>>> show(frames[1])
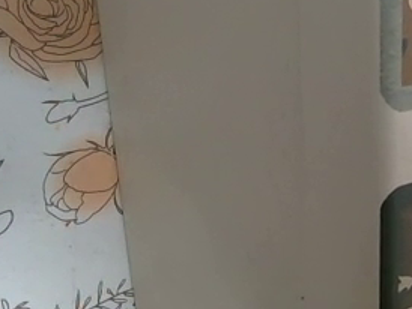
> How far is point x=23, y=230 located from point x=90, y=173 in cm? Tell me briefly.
Around 1.9 centimetres.
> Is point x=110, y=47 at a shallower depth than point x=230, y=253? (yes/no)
no
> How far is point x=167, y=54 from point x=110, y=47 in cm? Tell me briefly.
approx 2.8 centimetres
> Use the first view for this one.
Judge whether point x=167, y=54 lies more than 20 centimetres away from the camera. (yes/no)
no
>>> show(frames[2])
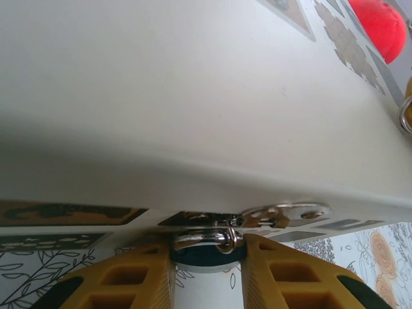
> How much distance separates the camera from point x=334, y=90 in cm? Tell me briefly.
Its depth is about 7.0 centimetres.
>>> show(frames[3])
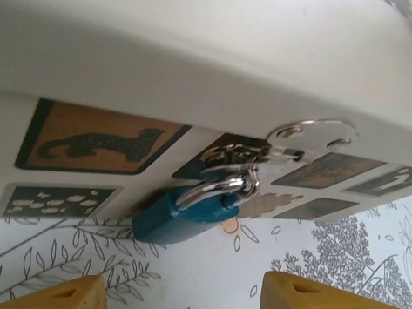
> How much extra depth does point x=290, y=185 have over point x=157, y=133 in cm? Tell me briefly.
Approximately 4.8 centimetres.
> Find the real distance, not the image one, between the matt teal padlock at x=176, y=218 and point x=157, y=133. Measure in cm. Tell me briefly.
I get 3.4 centimetres.
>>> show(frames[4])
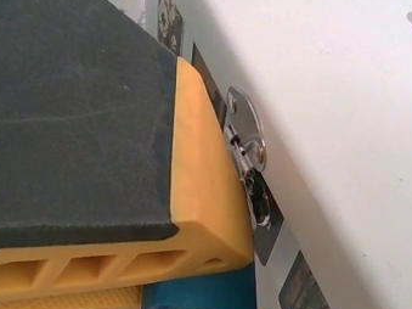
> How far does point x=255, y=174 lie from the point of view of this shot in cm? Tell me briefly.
Close to 10.0 centimetres.
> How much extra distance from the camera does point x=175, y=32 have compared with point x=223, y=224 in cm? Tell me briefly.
Roughly 7.4 centimetres farther from the camera.
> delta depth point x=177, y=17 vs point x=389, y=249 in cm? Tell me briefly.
Just about 7.1 centimetres.
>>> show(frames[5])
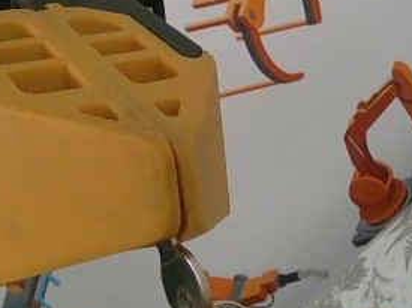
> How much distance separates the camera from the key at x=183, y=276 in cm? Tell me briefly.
Roughly 9.6 centimetres from the viewpoint.
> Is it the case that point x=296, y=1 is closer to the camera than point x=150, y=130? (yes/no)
no
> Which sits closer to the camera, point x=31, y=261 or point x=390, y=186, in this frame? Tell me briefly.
The nearer one is point x=31, y=261.
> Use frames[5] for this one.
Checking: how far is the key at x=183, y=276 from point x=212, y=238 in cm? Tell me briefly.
Around 62.4 centimetres.
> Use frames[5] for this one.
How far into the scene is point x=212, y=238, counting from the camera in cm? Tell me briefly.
About 71.5 centimetres from the camera.
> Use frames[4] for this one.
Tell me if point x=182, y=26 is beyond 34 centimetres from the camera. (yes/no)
no
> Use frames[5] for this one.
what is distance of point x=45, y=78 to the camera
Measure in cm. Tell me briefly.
Roughly 10.3 centimetres from the viewpoint.
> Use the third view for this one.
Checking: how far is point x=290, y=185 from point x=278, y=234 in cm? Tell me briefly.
Just about 5.5 centimetres.
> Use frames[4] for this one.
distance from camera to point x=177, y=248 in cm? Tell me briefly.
7.2 centimetres or so.
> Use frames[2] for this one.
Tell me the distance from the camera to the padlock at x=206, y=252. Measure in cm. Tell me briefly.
Roughly 7.7 centimetres.
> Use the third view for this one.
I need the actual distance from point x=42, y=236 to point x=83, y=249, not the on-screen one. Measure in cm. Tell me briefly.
It comes to 1.3 centimetres.
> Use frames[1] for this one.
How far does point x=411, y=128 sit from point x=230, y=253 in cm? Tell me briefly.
Somewhere around 4.2 centimetres.
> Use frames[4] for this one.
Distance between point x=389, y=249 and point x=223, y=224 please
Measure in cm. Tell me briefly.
Best guess: 2.6 centimetres.
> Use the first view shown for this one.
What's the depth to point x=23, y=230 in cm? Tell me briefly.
13.3 centimetres from the camera.
